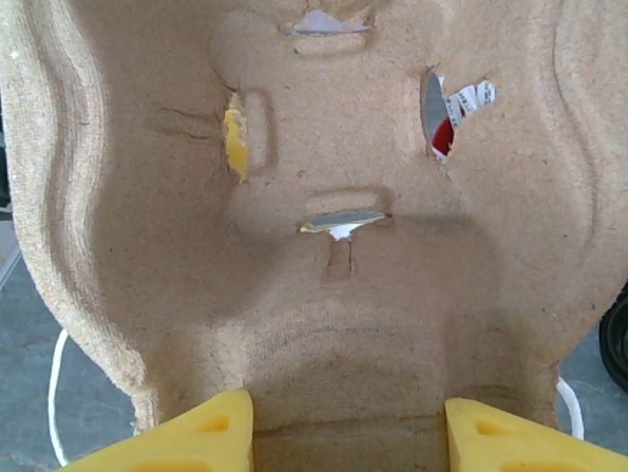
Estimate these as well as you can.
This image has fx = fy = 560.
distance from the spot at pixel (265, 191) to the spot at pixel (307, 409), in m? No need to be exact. Taking depth into account, the spot at pixel (265, 191) and the spot at pixel (307, 409) are 0.05 meters apart.
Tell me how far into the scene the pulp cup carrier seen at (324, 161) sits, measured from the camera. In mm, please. Seen from the camera, the pulp cup carrier seen at (324, 161) lies at a depth of 123 millimeters.
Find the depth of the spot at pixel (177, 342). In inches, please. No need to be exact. The depth of the spot at pixel (177, 342) is 4 inches.
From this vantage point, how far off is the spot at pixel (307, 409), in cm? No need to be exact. The camera is separated from the spot at pixel (307, 409) by 9 centimeters.
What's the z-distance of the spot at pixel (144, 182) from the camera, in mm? In this image, the depth of the spot at pixel (144, 182) is roughly 102 millimeters.
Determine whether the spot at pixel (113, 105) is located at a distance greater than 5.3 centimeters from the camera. Yes
